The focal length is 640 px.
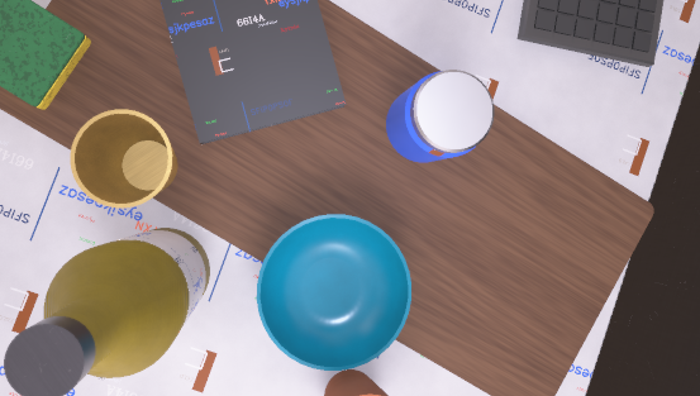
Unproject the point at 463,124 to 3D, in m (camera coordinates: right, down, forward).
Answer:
(0.084, -0.055, 0.476)

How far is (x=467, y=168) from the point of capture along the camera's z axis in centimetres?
58.3

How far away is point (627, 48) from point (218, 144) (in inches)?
15.03

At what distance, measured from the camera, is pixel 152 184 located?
0.544 m

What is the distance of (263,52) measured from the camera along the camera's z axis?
54.5 cm

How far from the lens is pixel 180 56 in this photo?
1.758 ft

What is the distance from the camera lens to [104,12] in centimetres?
54.2

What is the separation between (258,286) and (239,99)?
15.8 centimetres

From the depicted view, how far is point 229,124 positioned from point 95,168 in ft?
0.380

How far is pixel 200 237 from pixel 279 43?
18.0 centimetres

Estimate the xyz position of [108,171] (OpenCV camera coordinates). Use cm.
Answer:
(-19.1, -2.1, 50.4)

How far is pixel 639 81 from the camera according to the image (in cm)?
60.7

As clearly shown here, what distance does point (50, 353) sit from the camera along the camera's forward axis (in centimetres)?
25.3

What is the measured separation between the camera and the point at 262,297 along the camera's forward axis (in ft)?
1.736
